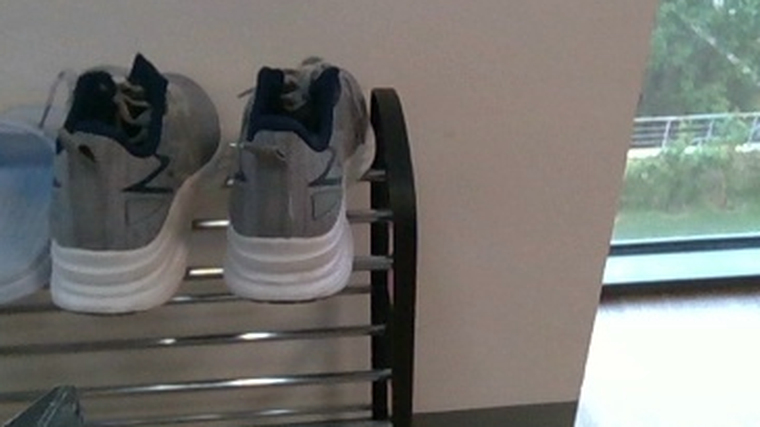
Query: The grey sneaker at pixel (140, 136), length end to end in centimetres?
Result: 16.4
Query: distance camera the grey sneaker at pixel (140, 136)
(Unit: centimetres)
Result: 51.5
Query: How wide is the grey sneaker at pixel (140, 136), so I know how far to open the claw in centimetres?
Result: 8.8
